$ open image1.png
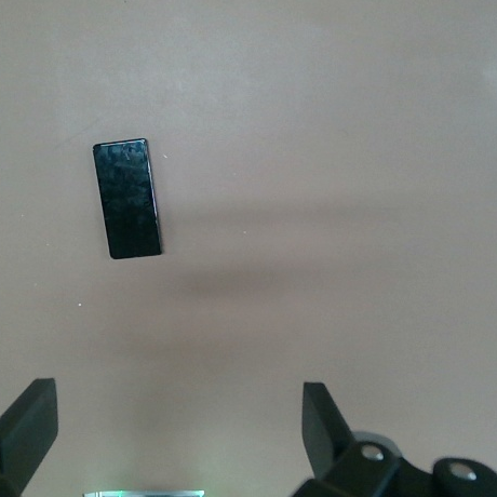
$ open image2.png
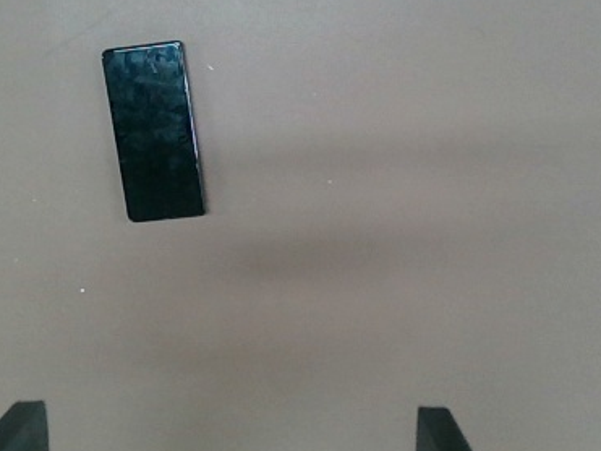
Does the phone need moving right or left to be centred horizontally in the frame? right
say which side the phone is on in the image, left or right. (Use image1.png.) left
